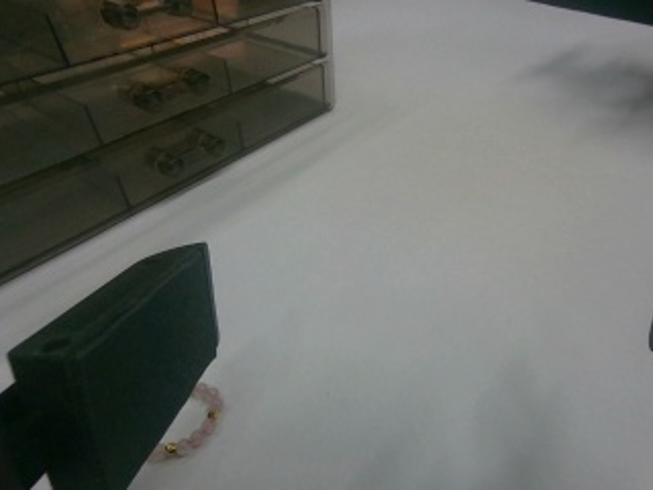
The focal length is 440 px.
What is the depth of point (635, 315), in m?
0.191
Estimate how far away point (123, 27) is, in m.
0.179
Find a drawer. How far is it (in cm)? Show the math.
Location: (21, 137)
Edges: (4, 105), (30, 173)
Size in the image = sqrt((30 - 4)**2 + (173 - 105)**2) = 73 px
True size ~ 2.6 cm
Depth = focal length * true size / size in the image = 440 * 2.6 / 73 = 15.7 cm
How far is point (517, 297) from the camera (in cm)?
19.5
